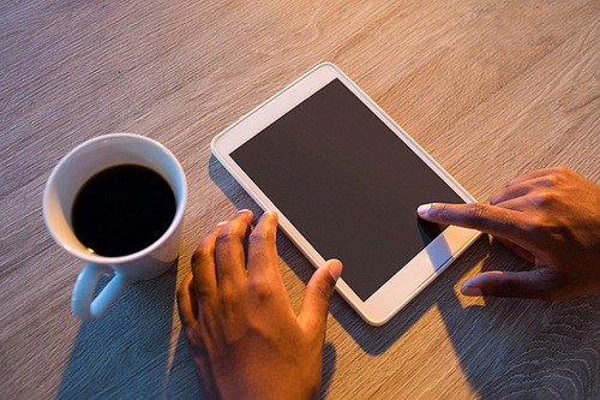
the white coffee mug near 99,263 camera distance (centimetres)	26.3
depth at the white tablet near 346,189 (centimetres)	36.0
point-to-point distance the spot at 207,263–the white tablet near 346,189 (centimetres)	12.2
